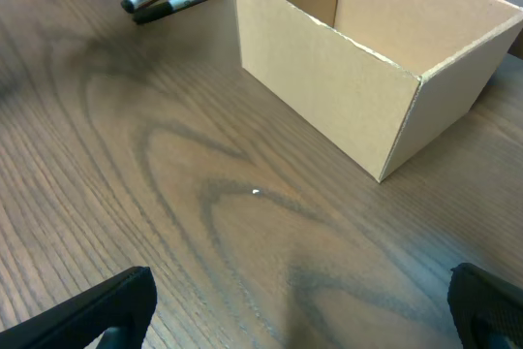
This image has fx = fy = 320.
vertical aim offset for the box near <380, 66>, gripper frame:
Up by 51 mm
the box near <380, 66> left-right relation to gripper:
Right
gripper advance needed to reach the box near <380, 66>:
124 mm
